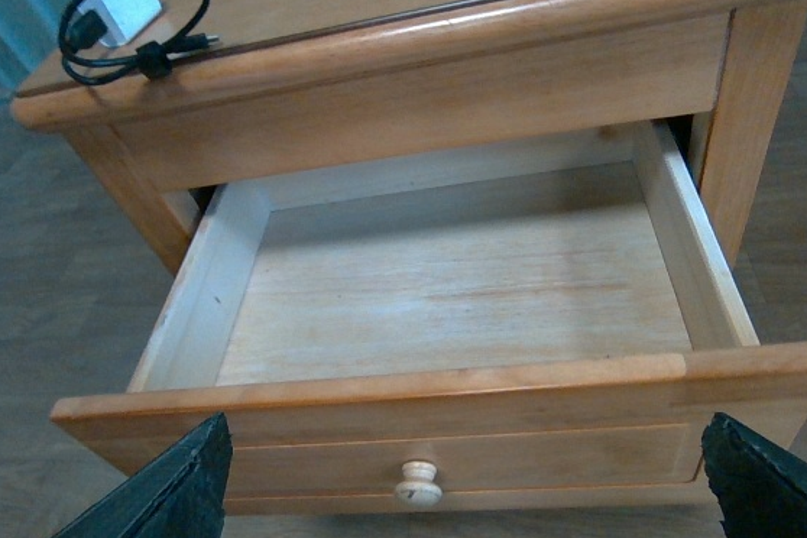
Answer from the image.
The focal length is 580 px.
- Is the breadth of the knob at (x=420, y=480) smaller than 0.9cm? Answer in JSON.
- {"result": false}
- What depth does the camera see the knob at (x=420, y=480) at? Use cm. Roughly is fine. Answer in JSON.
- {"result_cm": 30}
